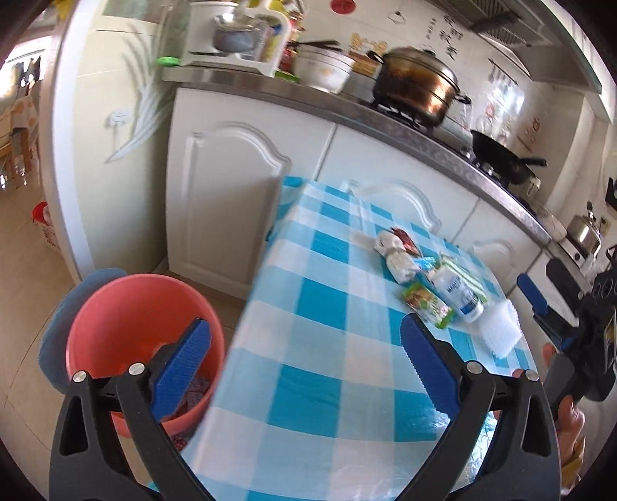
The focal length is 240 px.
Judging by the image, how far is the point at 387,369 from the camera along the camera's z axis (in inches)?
8.22

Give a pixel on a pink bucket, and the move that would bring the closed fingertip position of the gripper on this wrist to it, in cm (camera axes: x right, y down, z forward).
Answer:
(115, 304), offset (-27.5, 4.2, 12.6)

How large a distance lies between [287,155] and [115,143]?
0.440 meters

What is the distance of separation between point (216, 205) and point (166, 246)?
423 mm

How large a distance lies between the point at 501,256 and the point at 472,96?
74.5cm

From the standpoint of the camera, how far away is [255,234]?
0.641 metres

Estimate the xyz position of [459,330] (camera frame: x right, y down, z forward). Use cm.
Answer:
(24.0, 12.2, 29.5)

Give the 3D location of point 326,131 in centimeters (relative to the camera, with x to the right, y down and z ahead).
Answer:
(4.7, -25.9, 46.3)

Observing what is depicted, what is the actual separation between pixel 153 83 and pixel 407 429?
0.798 meters

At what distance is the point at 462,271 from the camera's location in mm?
398

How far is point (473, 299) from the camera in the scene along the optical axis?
277 millimetres

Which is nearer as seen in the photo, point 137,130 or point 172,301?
point 172,301

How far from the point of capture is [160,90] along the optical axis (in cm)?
43.4

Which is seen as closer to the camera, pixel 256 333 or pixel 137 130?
pixel 256 333

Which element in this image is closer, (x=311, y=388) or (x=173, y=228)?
(x=311, y=388)

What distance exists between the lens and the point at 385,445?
14.3 centimetres

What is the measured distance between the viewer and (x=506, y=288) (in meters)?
0.641

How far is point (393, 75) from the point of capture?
19.85 inches
